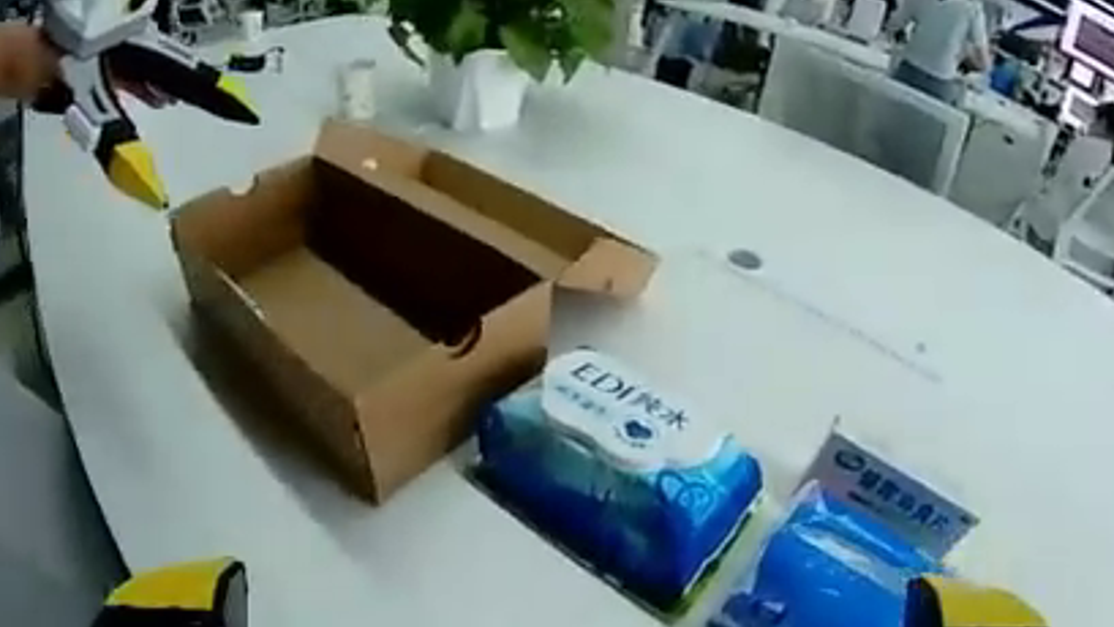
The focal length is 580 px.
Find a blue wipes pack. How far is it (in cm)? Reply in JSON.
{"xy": [589, 451], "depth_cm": 28.7}
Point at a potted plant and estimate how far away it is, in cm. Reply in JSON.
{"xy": [505, 9], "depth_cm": 67.7}
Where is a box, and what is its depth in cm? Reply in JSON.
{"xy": [377, 273], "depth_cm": 46.8}
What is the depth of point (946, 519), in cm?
28.3
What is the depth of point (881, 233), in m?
0.72
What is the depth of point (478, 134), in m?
0.79
